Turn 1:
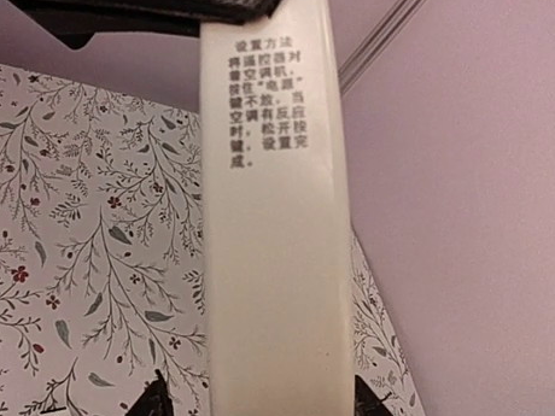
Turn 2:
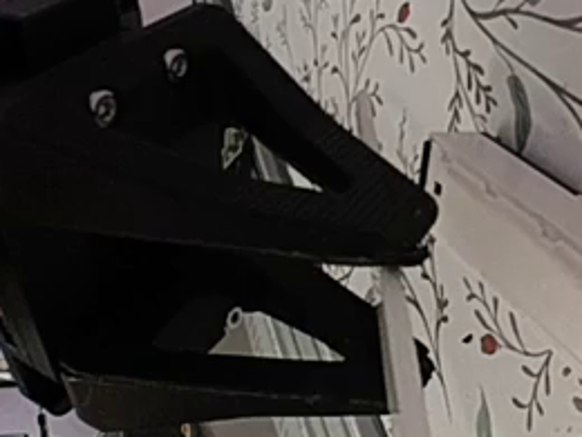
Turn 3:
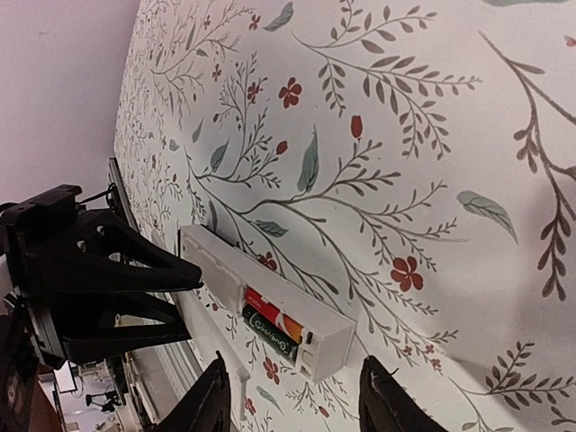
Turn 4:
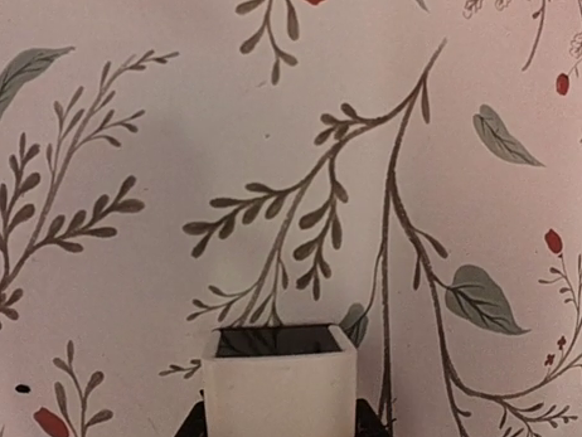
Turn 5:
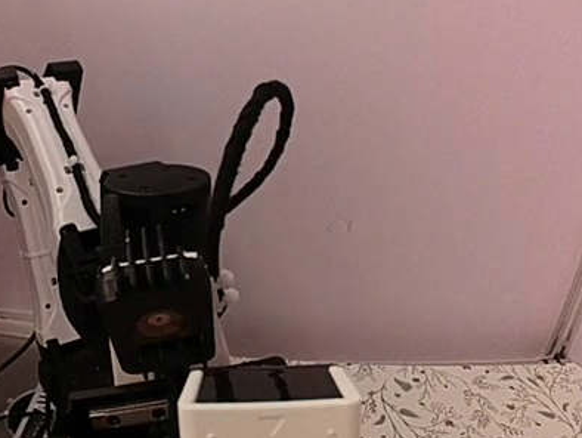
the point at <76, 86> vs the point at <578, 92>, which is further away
the point at <578, 92>
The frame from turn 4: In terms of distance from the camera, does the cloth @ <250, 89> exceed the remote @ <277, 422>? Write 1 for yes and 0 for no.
1
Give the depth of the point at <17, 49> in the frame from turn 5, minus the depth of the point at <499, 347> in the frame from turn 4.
18.8 inches
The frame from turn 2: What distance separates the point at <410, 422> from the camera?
~4.0 inches
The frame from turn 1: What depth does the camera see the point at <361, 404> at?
~3.1 inches
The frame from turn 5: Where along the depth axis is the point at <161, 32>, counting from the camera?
~23.5 inches
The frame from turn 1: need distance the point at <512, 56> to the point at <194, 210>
~21.8 inches
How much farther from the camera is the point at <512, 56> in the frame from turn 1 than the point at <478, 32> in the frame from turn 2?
12.7 inches
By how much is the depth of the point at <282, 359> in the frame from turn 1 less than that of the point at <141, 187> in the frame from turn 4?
0.9 inches
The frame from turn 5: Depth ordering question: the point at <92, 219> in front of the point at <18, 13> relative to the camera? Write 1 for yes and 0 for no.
1
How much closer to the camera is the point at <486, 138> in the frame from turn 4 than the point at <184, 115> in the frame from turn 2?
2.0 inches
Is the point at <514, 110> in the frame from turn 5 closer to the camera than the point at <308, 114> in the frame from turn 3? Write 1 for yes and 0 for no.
0
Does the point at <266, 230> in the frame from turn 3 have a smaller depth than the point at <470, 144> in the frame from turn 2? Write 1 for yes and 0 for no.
1
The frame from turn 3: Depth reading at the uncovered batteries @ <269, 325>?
~5.6 inches
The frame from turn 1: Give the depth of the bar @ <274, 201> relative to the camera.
~3.0 inches
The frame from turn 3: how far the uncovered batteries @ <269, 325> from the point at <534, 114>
~5.4 inches
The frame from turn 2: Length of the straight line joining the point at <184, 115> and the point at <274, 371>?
~2.2 inches
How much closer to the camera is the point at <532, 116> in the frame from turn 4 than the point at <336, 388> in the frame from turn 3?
1.1 inches
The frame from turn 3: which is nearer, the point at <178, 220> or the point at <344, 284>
the point at <344, 284>
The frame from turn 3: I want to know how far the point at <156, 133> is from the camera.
~13.2 inches
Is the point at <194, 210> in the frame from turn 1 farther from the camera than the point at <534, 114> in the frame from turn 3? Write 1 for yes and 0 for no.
1
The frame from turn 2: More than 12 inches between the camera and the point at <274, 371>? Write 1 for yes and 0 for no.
0
